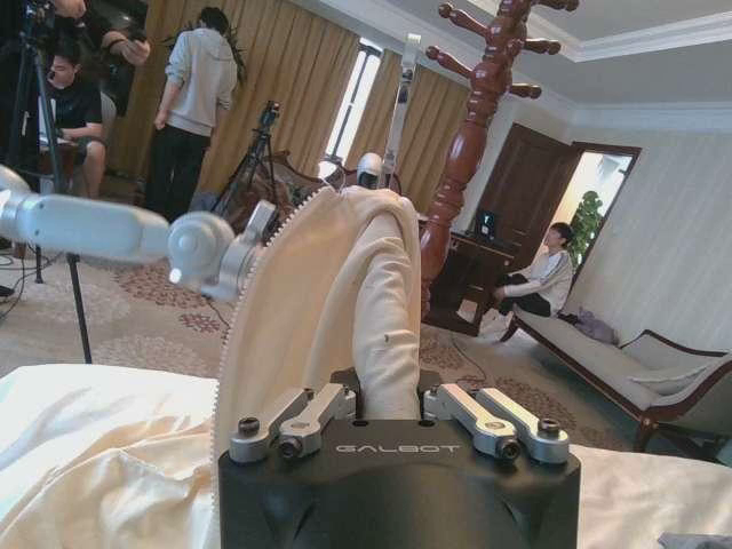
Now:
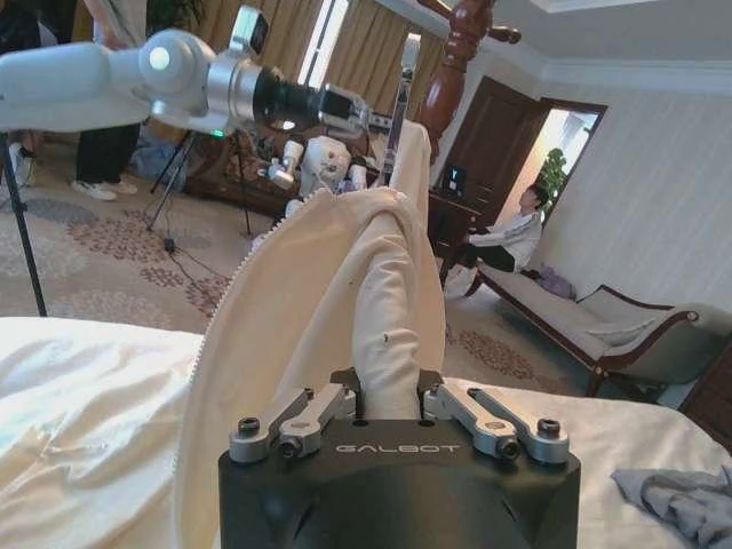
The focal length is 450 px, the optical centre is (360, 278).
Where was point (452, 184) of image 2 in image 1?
[484, 229]
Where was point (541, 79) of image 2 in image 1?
[572, 124]
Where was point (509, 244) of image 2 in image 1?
[545, 289]
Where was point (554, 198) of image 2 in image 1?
[590, 240]
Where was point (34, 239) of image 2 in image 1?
[84, 286]
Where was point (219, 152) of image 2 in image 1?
[256, 201]
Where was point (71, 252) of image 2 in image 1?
[117, 298]
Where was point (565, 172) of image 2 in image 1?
[601, 214]
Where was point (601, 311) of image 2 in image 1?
[646, 358]
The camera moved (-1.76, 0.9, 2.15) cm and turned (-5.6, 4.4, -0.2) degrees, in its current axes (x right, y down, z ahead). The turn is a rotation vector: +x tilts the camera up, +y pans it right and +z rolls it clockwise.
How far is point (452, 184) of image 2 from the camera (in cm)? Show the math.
In image 1: (484, 229)
Lens distortion: small
Corrected for the turn = (484, 229) rotated by (5.6, -4.4, 0.2) degrees = (449, 186)
Shift in x = 449 − 452 = -3 px, too small to triangulate
Estimated depth ≈ 377.7 cm
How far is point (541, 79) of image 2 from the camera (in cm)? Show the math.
In image 1: (572, 124)
Lens distortion: small
Corrected for the turn = (572, 124) rotated by (5.6, -4.4, 0.2) degrees = (539, 80)
Shift in x = 539 − 541 = -2 px, too small to triangulate
Estimated depth ≈ 497.1 cm
